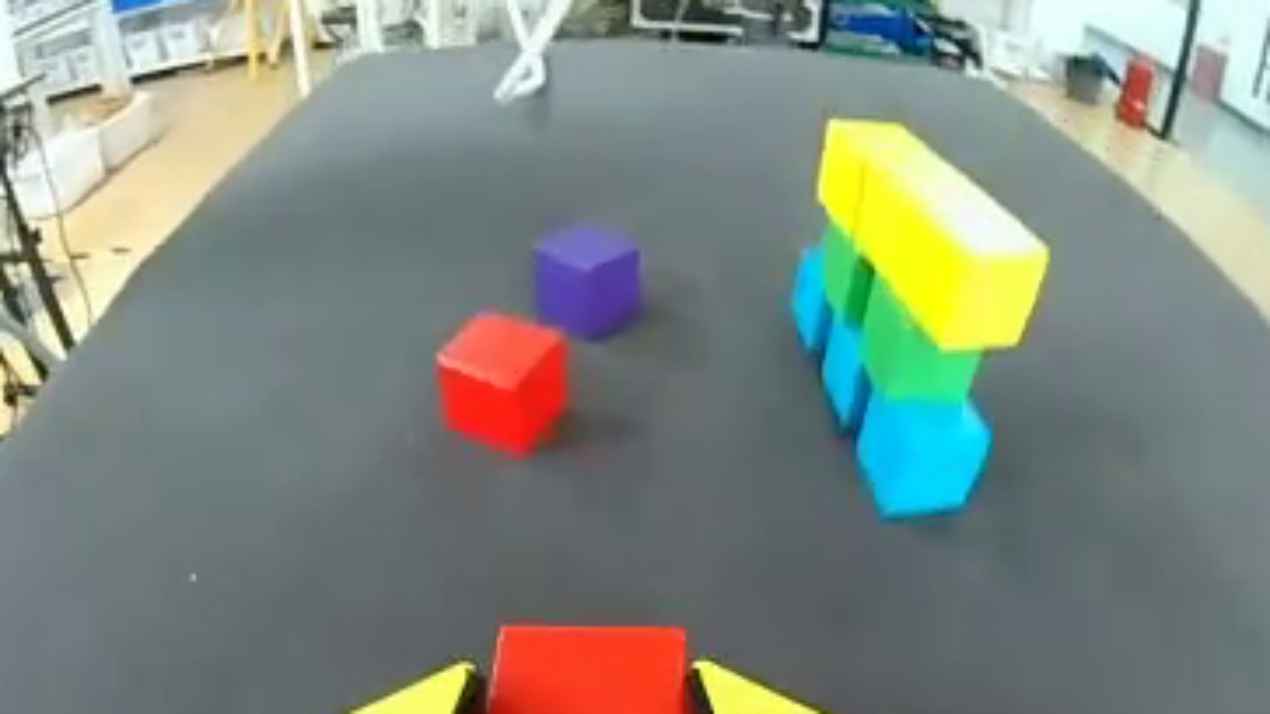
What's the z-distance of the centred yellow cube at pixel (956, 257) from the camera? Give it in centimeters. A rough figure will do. Looks like 17 centimeters.
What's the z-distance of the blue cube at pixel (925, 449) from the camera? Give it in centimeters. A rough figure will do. Looks like 21 centimeters.
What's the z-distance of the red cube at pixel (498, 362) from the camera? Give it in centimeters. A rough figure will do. Looks like 23 centimeters.
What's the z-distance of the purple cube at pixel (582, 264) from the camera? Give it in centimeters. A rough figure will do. Looks like 27 centimeters.
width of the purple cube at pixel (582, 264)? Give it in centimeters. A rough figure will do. My estimate is 4 centimeters.
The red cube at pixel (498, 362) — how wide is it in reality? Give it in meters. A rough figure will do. roughly 0.04 meters
